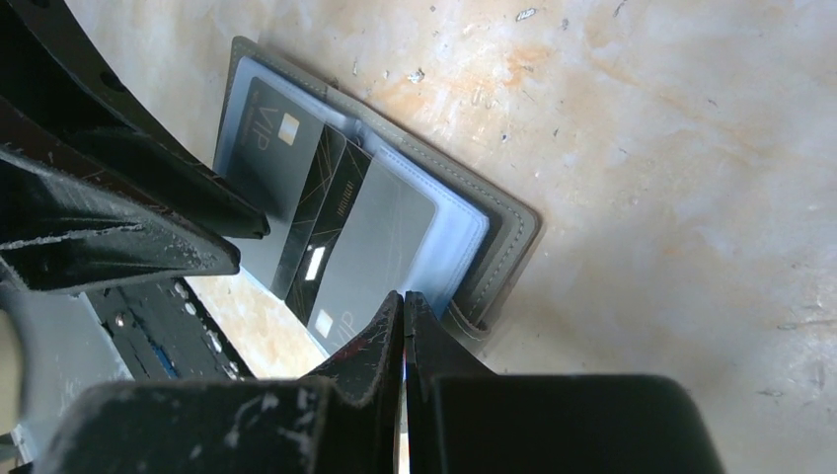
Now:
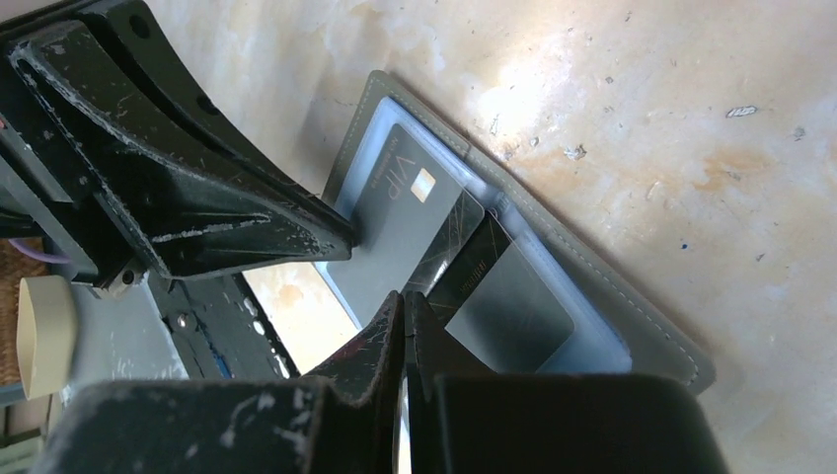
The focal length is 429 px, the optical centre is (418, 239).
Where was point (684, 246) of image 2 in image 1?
[504, 137]
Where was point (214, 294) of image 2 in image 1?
[148, 287]
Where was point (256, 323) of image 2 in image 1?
[187, 305]
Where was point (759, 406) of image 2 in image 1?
[574, 259]
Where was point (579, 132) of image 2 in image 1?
[417, 58]
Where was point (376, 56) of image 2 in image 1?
[258, 27]
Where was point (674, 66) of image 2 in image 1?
out of view
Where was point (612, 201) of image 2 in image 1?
[448, 112]
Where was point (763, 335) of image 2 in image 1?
[568, 197]
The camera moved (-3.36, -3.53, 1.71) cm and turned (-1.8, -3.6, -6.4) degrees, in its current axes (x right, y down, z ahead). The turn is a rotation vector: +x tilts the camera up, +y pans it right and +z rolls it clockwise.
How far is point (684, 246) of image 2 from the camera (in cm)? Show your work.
In image 1: (504, 137)
Lens distortion: small
Corrected for the turn = (504, 137) rotated by (1.8, 3.6, 6.4) degrees = (545, 133)
Parallax in x = 545 - 684 = -139 px
Pixels from centre = 545 - 418 = 127 px
Depth = (focal length * move right - pixels from centre * move ahead) / parallax = (429 * (-3.36) - 127 * 1.71) / (-139) = (-1441.44 - 217.17) / (-139) = -1658.61 / (-139) = 11.9 cm
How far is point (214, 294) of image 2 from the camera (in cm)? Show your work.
In image 1: (148, 287)
Lens distortion: small
Corrected for the turn = (148, 287) rotated by (1.8, 3.6, 6.4) degrees = (182, 244)
Parallax in y = 244 - 294 = -50 px
Pixels from centre = 244 - 239 = 5 px
Depth = (focal length * move down - pixels from centre * move ahead) / parallax = (429 * (-3.53) - 5 * 1.71) / (-50) = (-1514.37 - 8.55) / (-50) = -1522.92 / (-50) = 30.5 cm
